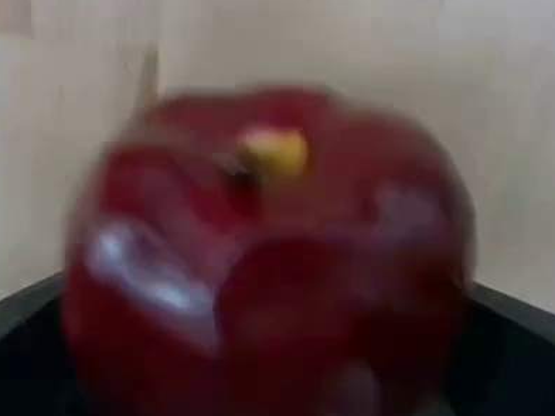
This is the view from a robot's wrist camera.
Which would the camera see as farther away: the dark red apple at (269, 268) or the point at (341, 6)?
the point at (341, 6)
